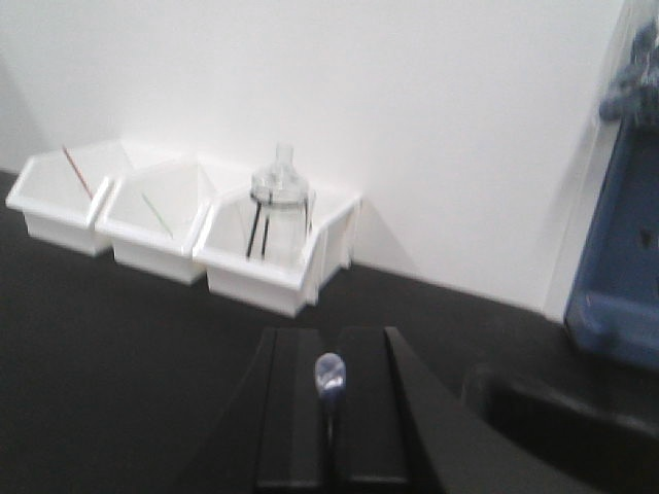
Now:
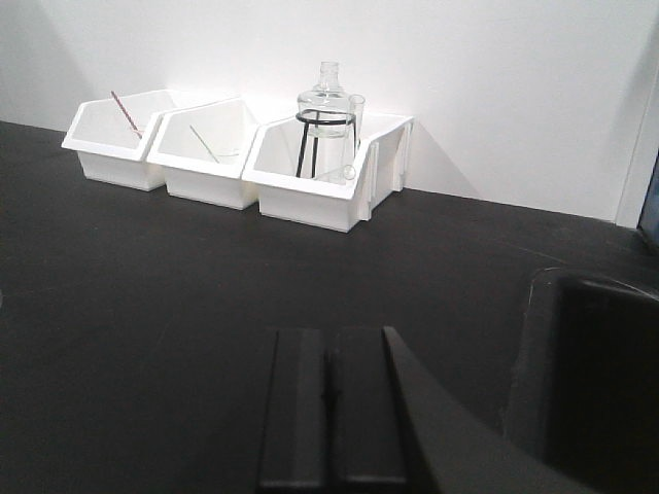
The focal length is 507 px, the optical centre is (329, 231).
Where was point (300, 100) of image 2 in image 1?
[254, 179]
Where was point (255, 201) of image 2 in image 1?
[204, 277]
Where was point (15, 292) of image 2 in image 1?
out of view
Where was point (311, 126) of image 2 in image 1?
[263, 207]
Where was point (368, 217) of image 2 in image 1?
[315, 301]
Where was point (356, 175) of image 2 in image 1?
[305, 263]
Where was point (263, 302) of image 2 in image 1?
[204, 404]
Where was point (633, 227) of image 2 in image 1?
[560, 321]
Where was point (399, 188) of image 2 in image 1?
[347, 265]
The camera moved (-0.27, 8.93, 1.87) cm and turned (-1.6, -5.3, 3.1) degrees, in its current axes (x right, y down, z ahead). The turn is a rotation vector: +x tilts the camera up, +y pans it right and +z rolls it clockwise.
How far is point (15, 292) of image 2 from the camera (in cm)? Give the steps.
Match in image 1: out of view, so can't triangulate
Depth by eye ≈ 49.4 cm
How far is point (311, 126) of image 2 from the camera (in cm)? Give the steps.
Match in image 1: (263, 207)
Lens distortion: small
Without the rotation = (263, 207) rotated by (1.6, 5.3, -3.1) degrees = (309, 195)
Shift in y = 195 - 126 = 69 px
Pixels from centre = 195 - 231 = -36 px
Depth = (focal length · move down - pixels from centre · move ahead) / shift = (507 · 8.93 - (-36) · 1.87) / 69 = (4527.51 - (-67.32)) / 69 = 4594.83 / 69 = 66.6 cm
